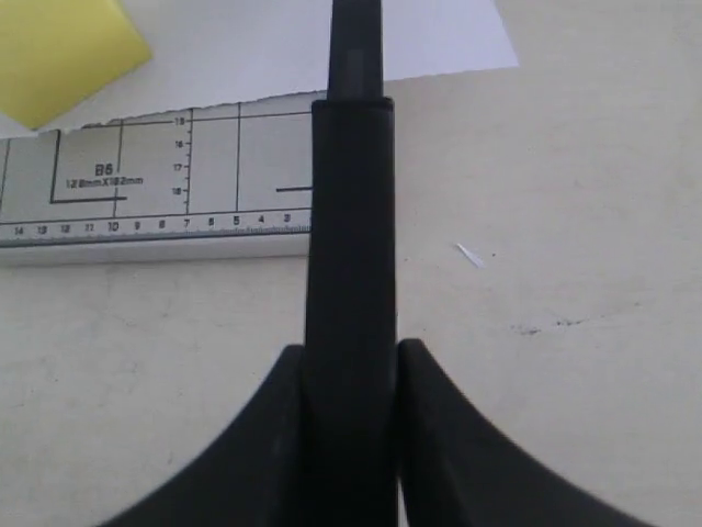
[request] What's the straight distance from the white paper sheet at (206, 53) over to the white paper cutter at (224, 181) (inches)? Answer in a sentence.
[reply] The Euclidean distance from the white paper sheet at (206, 53) to the white paper cutter at (224, 181) measures 2.2 inches.
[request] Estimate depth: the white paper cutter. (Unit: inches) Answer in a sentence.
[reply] Along the camera's viewing axis, the white paper cutter is 8.2 inches out.
